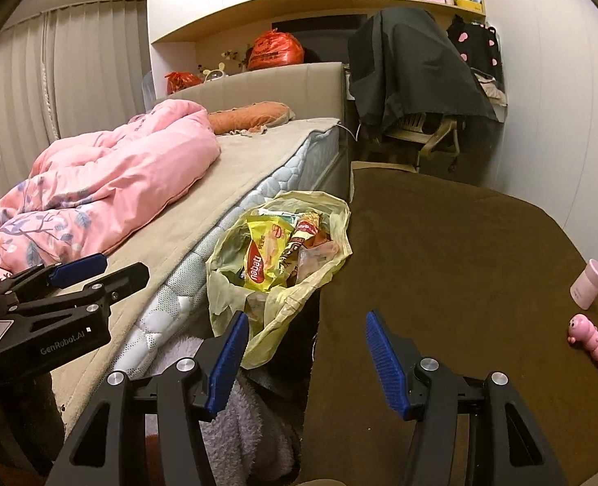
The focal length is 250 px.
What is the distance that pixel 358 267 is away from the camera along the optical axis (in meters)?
0.289

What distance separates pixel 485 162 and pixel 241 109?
1.523 metres

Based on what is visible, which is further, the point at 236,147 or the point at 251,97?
the point at 251,97

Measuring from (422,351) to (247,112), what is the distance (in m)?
1.281

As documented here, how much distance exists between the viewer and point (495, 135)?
1076 mm

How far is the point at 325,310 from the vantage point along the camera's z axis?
25.4cm

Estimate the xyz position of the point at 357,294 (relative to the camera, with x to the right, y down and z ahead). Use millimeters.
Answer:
(62, 54, 258)

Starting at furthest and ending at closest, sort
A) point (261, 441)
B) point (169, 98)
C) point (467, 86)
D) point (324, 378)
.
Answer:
1. point (169, 98)
2. point (467, 86)
3. point (261, 441)
4. point (324, 378)

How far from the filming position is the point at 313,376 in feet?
0.644

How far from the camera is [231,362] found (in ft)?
0.282

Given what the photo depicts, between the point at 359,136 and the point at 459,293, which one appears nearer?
the point at 459,293

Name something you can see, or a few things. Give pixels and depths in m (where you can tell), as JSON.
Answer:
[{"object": "brown-covered table", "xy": [449, 264], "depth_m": 0.284}, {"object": "pink bottle", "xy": [588, 285]}]

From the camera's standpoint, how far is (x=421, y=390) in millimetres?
61

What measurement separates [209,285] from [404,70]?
1.033 meters

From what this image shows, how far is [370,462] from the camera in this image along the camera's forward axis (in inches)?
4.86

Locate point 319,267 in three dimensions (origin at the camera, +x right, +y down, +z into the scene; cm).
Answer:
(2.6, 3.0, 31.8)

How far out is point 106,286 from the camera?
118 mm

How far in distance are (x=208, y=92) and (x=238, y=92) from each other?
0.246m
